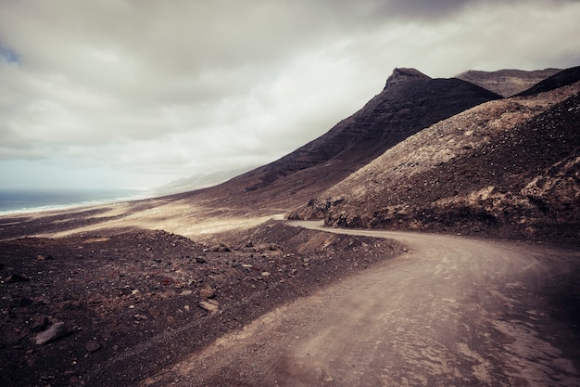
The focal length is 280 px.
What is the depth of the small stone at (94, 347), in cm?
554.3
